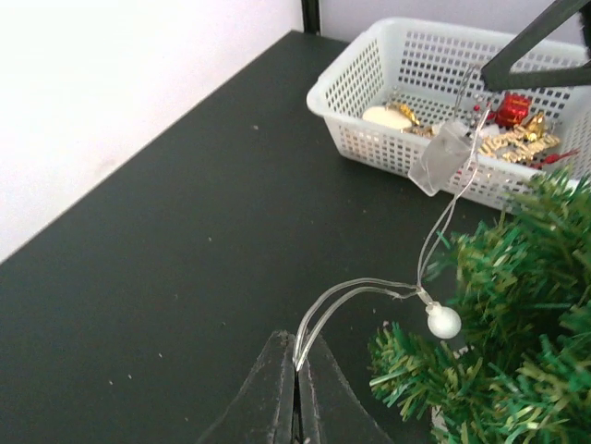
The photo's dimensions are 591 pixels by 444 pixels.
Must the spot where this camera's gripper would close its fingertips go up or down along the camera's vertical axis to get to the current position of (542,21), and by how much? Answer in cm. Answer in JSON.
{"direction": "up", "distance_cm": 14.8}

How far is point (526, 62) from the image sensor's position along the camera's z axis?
50.6cm

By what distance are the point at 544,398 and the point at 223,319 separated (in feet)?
1.10

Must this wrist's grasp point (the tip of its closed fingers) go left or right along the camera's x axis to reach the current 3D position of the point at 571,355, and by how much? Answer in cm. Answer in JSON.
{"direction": "right", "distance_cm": 9.6}

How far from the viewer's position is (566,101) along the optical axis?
50.4cm

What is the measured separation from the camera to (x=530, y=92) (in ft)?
1.71

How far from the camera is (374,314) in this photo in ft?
1.30

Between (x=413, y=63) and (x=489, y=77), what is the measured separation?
406 millimetres

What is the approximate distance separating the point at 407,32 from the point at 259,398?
63.3 centimetres

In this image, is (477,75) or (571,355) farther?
(477,75)

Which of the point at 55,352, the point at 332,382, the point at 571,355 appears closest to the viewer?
the point at 332,382

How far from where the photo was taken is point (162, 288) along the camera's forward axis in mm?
441

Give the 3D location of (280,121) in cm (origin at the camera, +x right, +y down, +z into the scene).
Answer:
(-2.8, -17.3, 61.0)

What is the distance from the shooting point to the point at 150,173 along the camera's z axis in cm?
56.6

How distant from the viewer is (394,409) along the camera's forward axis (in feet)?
1.10

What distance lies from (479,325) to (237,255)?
0.33m

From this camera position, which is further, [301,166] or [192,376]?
[301,166]

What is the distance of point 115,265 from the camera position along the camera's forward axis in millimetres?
468

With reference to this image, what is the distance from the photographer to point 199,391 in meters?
0.36

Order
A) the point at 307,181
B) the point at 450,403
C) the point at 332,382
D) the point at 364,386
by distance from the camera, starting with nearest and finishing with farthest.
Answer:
the point at 332,382, the point at 450,403, the point at 364,386, the point at 307,181

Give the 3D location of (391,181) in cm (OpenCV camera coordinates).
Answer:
(13.3, -6.0, 50.5)

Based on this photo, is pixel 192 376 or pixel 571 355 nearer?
pixel 571 355

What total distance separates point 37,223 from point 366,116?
1.657 ft

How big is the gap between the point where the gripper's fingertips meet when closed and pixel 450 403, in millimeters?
96

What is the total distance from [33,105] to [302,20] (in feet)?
1.97

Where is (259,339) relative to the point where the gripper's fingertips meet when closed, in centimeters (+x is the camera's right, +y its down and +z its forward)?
(-4.0, 9.0, 29.5)

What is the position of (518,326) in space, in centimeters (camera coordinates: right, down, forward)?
(10.1, 4.6, 16.2)
